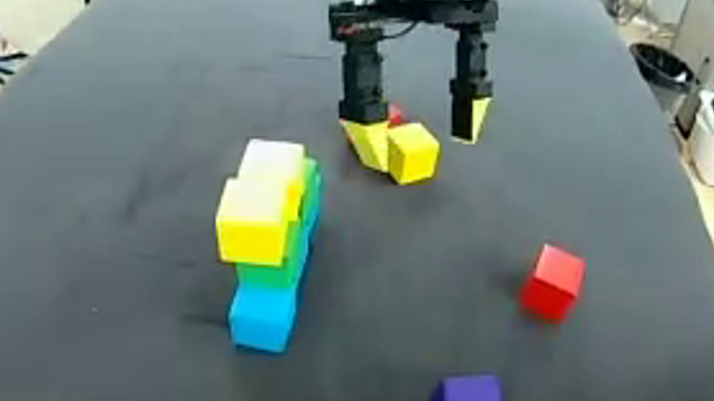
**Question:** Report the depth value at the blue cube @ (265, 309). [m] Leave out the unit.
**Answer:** 0.286

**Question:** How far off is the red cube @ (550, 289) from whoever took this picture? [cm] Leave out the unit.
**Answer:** 29.7

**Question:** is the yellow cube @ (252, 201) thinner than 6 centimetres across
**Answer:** Yes.

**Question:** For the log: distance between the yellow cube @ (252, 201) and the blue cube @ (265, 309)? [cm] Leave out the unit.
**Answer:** 6.3

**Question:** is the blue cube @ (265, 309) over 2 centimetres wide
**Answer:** Yes.

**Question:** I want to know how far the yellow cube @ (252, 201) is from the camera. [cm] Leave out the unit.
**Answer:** 25.7

